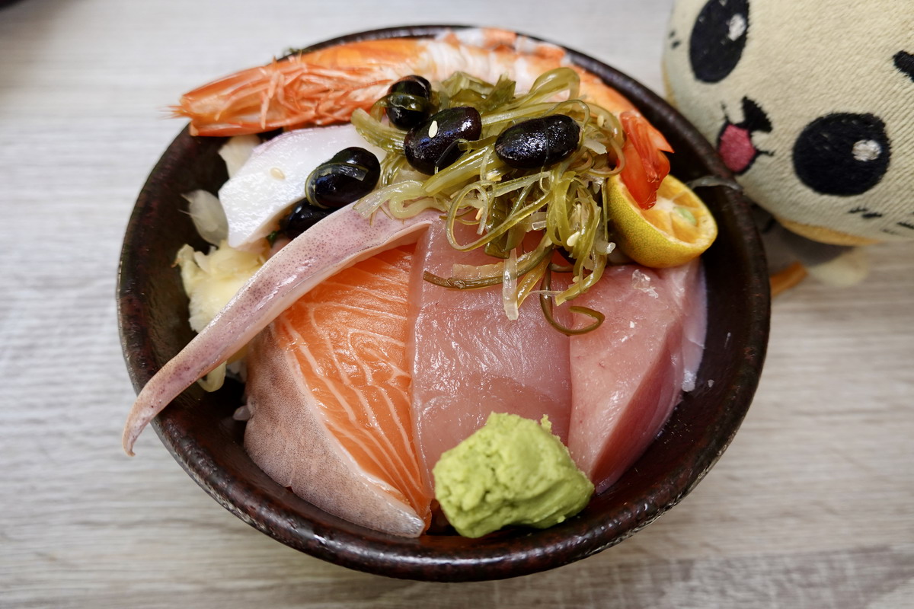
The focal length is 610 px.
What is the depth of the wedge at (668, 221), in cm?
14.3
